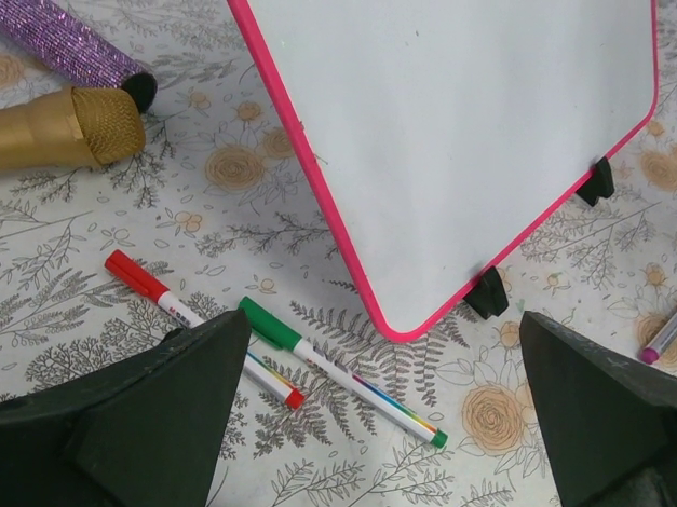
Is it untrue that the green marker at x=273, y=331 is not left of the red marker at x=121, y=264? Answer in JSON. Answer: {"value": "no"}
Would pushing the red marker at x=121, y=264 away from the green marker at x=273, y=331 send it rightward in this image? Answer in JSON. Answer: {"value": "no"}
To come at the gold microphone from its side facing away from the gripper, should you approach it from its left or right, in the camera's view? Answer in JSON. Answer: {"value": "left"}
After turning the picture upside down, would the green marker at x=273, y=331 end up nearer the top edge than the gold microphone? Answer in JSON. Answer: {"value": "yes"}
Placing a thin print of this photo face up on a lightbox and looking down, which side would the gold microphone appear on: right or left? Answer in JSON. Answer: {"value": "left"}
